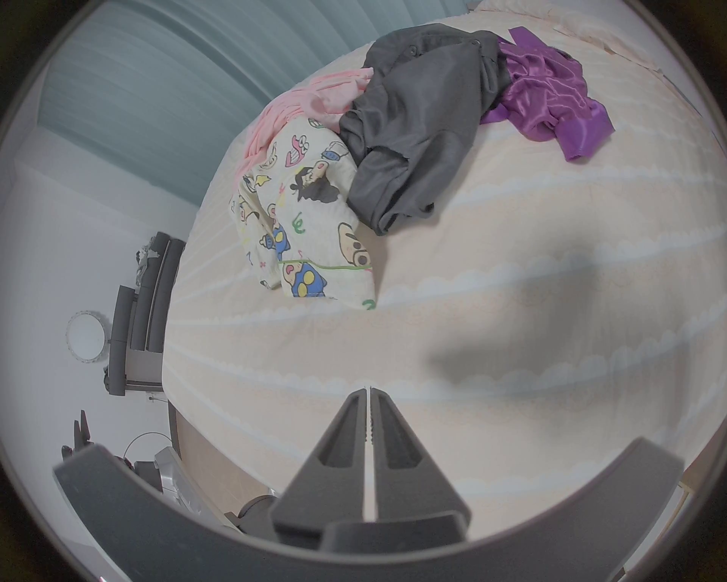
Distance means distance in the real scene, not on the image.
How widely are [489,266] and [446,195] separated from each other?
0.247 ft

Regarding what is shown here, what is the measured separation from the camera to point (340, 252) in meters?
0.153

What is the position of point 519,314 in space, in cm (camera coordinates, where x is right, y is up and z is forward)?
(10.5, -1.5, 10.9)

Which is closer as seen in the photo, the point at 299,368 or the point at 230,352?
the point at 299,368

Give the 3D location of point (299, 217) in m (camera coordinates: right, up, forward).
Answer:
(-0.058, 0.068, 0.168)

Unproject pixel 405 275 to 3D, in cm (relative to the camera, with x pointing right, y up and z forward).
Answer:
(3.4, 1.3, 15.7)

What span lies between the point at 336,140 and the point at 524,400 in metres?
0.276

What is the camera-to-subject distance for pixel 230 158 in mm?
698

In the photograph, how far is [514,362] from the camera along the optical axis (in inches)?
4.07

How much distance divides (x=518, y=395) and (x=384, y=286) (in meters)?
0.127

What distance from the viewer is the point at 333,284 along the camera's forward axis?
17.0cm

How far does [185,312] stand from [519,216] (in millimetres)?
707

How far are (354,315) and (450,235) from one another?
105 millimetres

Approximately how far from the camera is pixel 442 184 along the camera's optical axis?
13.5 centimetres

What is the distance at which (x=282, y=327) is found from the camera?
0.694 ft

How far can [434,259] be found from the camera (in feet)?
0.486

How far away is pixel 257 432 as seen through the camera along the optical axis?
19.2 centimetres

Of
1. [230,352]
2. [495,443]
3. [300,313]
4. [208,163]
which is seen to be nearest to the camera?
[495,443]

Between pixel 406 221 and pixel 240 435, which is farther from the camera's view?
pixel 240 435

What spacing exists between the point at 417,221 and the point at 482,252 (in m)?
0.061

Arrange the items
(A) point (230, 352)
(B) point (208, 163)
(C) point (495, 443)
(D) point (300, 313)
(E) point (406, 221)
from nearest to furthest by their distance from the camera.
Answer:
(C) point (495, 443), (E) point (406, 221), (D) point (300, 313), (A) point (230, 352), (B) point (208, 163)

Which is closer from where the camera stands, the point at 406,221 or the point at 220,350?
the point at 406,221

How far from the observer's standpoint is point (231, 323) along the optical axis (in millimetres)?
273
